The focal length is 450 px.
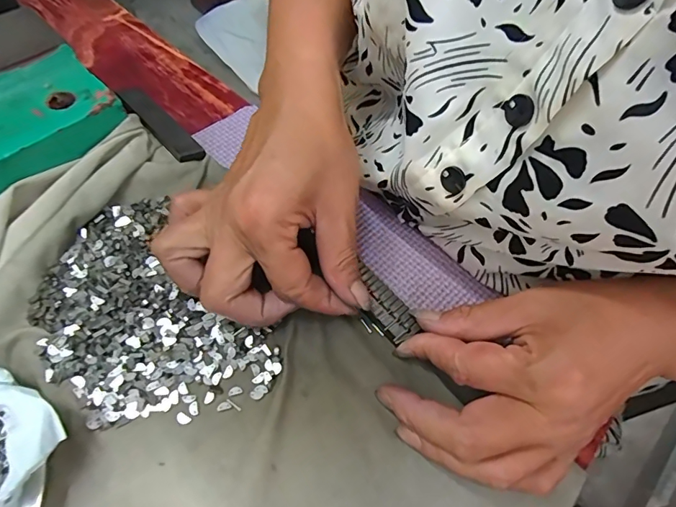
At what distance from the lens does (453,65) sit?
18.8cm

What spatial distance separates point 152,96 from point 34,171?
0.389ft

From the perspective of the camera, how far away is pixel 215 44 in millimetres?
1583

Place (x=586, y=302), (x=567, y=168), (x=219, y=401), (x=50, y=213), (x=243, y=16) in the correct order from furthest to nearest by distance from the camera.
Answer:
1. (x=243, y=16)
2. (x=50, y=213)
3. (x=219, y=401)
4. (x=586, y=302)
5. (x=567, y=168)

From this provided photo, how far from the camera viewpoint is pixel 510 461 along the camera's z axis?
0.185 metres

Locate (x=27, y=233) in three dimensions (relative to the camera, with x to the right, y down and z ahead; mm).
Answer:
(-163, -10, 239)

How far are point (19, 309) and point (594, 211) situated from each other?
0.872 ft

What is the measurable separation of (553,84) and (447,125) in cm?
5.0

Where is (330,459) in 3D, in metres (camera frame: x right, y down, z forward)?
(-0.003, 0.095, 0.207)

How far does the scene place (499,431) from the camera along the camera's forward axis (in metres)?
0.182

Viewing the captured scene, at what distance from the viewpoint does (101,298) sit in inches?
9.00

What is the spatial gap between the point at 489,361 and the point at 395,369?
56 mm

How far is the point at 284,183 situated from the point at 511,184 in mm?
97

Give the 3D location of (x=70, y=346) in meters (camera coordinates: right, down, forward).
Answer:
(-0.131, 0.045, 0.222)

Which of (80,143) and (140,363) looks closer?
(140,363)

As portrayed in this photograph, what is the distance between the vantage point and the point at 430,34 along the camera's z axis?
18.6 cm

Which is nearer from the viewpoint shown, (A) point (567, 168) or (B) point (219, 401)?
(A) point (567, 168)

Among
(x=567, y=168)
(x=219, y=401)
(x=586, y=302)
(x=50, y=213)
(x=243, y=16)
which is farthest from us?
(x=243, y=16)

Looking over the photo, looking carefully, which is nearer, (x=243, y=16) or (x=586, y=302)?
(x=586, y=302)

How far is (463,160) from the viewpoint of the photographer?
197mm

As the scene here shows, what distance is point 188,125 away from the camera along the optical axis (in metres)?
0.323

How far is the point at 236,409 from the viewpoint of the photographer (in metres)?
0.215

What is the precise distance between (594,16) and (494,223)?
8.6 cm
